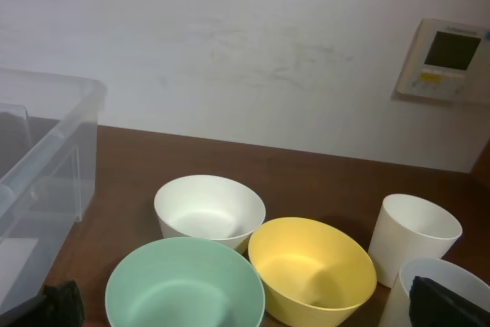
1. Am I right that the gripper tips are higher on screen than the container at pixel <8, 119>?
No.
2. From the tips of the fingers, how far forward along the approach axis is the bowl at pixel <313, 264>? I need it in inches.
8.3 inches or so.
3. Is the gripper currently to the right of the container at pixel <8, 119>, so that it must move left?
Yes
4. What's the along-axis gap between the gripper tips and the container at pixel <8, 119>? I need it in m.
0.295 meters.
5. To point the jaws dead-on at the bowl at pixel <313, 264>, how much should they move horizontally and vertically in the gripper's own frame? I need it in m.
You'd move 0.080 meters to the right and 0.159 meters down.
